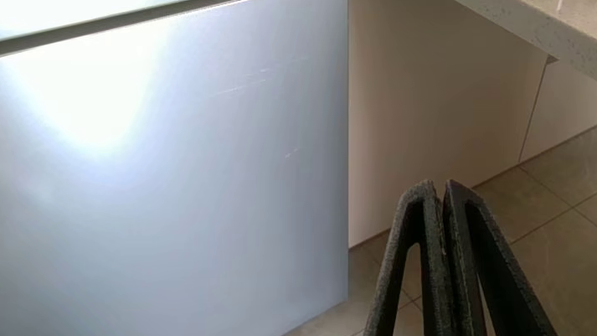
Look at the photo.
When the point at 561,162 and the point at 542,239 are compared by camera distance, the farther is the point at 561,162.
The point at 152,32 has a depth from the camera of 70.1 centimetres.
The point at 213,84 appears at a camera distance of 77.6 centimetres.
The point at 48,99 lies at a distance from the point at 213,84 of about 19.5 centimetres.
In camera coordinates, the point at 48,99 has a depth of 68.8 centimetres.
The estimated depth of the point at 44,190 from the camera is 74.5 centimetres.
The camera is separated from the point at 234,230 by 94.4 centimetres.
